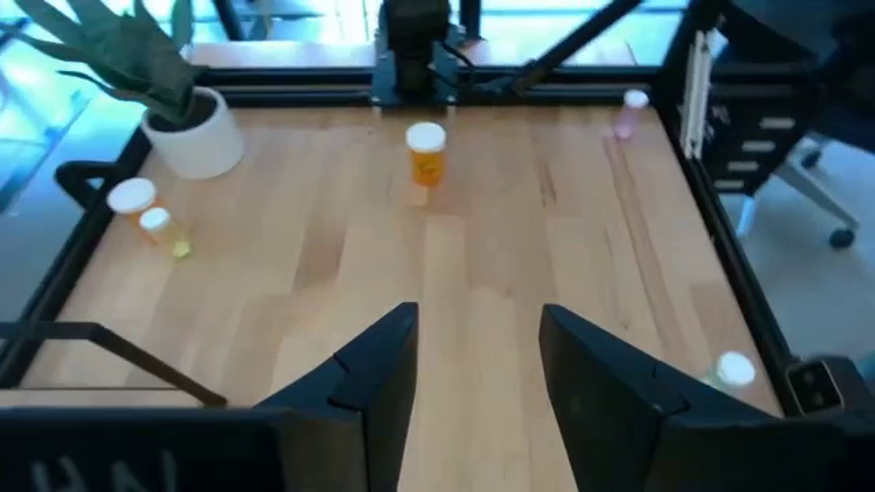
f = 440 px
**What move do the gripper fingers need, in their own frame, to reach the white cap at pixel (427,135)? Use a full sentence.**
Seen from the gripper's frame, the fingertips reach the white cap at pixel (427,135) by moving 28 millimeters left, 5 millimeters up and 429 millimeters forward.

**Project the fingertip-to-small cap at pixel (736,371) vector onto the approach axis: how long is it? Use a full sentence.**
Along the tool axis, the small cap at pixel (736,371) sits beyond the tool tip by 204 millimeters.

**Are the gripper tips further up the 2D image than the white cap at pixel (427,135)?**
No.

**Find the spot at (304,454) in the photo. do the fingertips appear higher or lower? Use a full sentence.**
The fingertips are higher in the photo.

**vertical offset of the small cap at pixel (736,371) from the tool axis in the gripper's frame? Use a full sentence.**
The up/down offset of the small cap at pixel (736,371) from the tool axis, in the gripper's frame, is 158 millimeters down.

